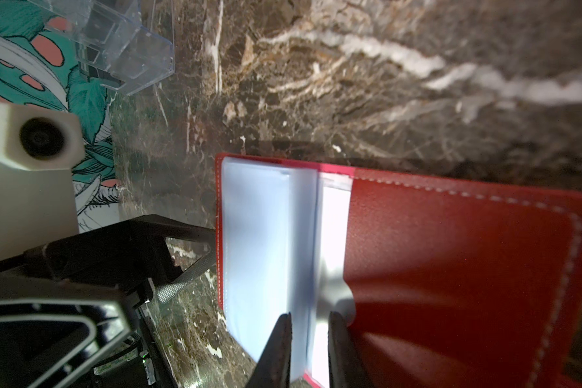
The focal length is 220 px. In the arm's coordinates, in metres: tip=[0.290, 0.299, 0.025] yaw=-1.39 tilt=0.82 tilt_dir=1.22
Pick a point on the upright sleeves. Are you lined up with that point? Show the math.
Upright sleeves: pixel (261, 234)
Where the gripper would land if it went straight down: (312, 320)
Gap right in the picture: about -0.023 m
Gap up in the picture: about 0.034 m
Picture right, in the arm's axes = (cos(yaw), sin(yaw)) = (cos(-1.39), sin(-1.39)) = (0.180, -0.984)
Picture up, in the arm's axes = (-sin(yaw), cos(yaw)) = (0.984, 0.180)
Move = gap right * picture right + gap up * picture up = -0.023 * (0.180, -0.984) + 0.034 * (0.984, 0.180) = (0.029, 0.029) m
Target = tip + move = (0.290, 0.299) + (0.029, 0.029) = (0.319, 0.328) m
Distance to move = sqrt(0.029^2 + 0.029^2) = 0.041 m
Lined up (within 0.02 m)? 0.041 >= 0.02, so no
